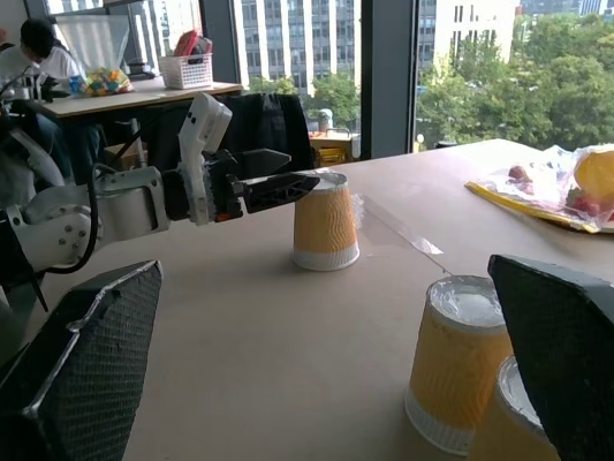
Prompt: How far from pixel (84, 357) is pixel (298, 329)?
A) 1388 mm
B) 2873 mm
C) 671 mm
D) 324 mm
Response: D) 324 mm

Prompt: For this image, determine the depth of pixel (235, 274).
A) 227 mm
B) 463 mm
Response: B) 463 mm

Prompt: camera to pixel (439, 300) distance pls
A) 271 mm
B) 597 mm
C) 402 mm
Response: A) 271 mm

Prompt: Is it pixel (403, 391) or pixel (298, 329) that's closer to the camera?
A) pixel (298, 329)
B) pixel (403, 391)
Response: B) pixel (403, 391)

Prompt: Not the pixel distance, the real one: how far is pixel (403, 391) from pixel (67, 348)?
A) 542 mm
B) 281 mm
C) 2020 mm
D) 1046 mm
Response: B) 281 mm

Prompt: Estimate depth: pixel (84, 357).
A) 30 mm
B) 7 mm
C) 14 mm
D) 65 mm
Response: D) 65 mm

